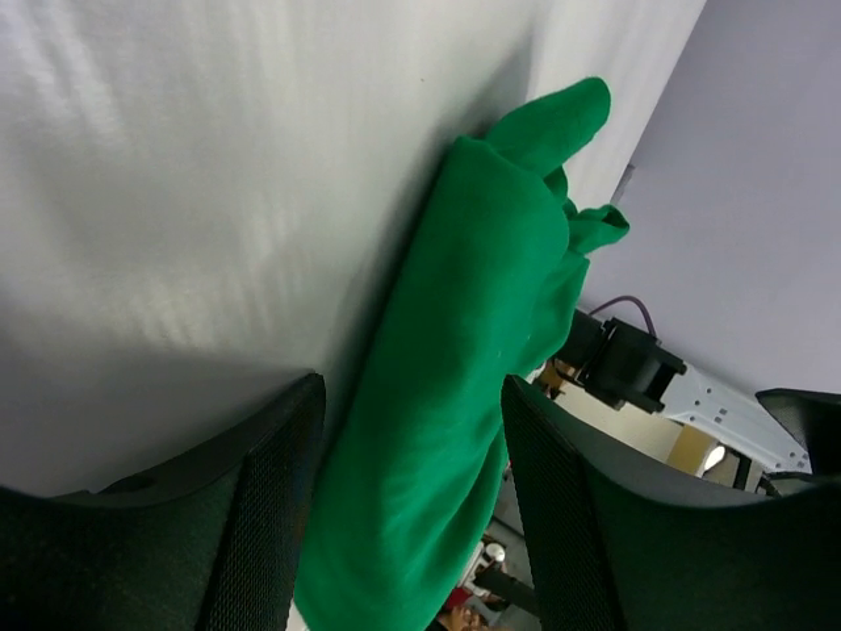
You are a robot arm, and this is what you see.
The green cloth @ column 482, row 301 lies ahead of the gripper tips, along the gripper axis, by 1.6 centimetres.
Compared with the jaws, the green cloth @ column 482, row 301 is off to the right.
